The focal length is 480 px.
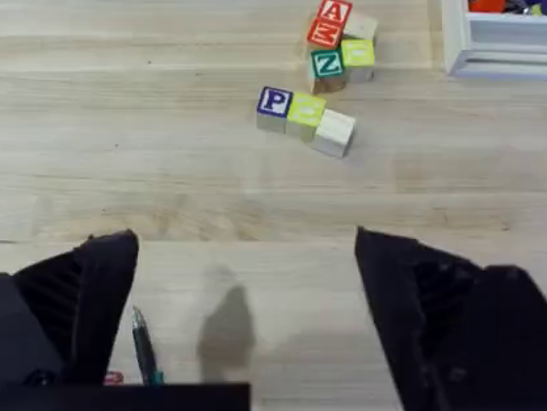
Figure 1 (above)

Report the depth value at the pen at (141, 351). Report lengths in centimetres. 38.8 cm
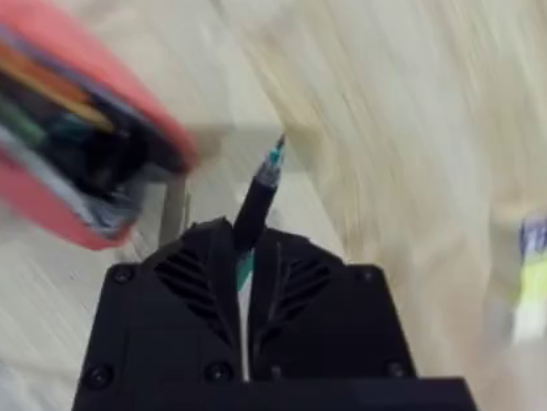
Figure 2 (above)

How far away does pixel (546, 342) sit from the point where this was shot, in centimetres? 42.8 cm
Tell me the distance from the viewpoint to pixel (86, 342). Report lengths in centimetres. 30.2 cm
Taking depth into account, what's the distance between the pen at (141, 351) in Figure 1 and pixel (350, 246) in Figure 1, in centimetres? 20.1 cm
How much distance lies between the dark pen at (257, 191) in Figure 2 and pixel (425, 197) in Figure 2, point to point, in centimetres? 20.1 cm
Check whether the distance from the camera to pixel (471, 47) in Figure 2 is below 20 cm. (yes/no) no
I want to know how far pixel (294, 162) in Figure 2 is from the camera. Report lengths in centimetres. 32.6 cm
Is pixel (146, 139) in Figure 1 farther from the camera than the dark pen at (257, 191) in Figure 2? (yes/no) yes
